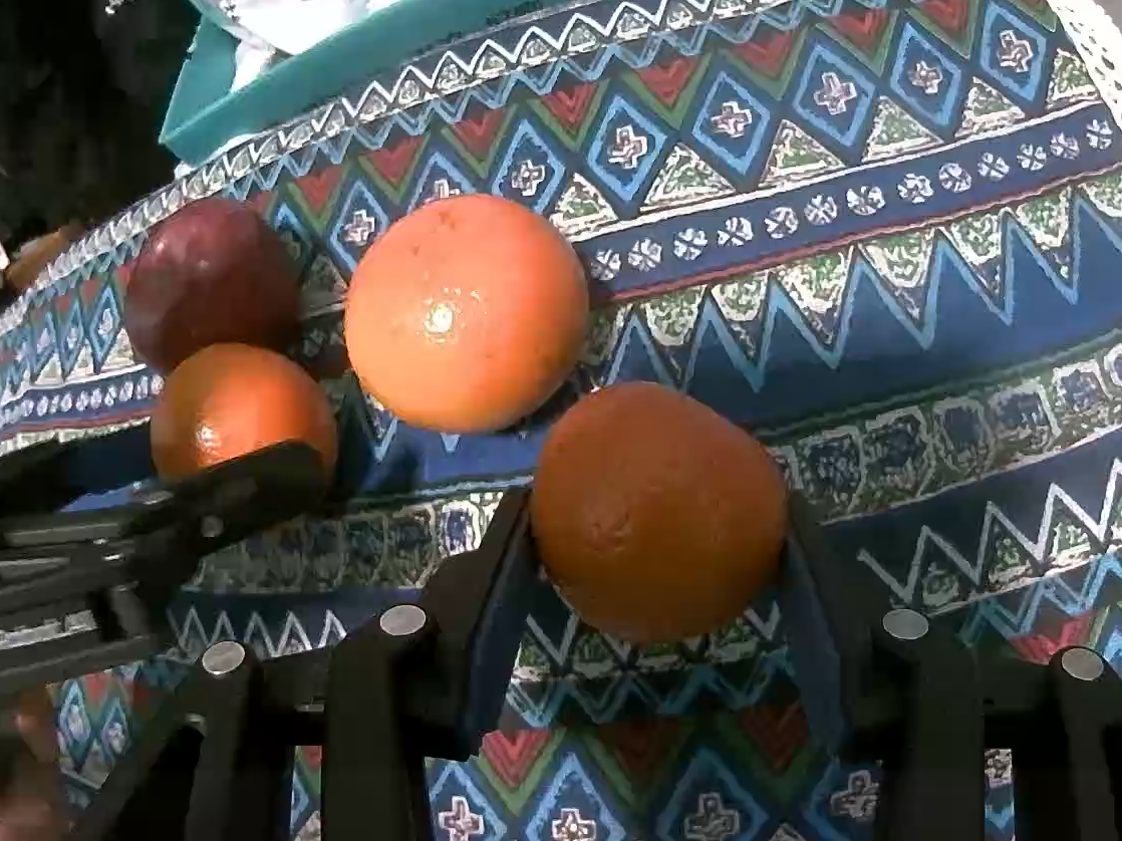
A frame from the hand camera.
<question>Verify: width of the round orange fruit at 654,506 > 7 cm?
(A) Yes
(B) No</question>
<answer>(B) No</answer>
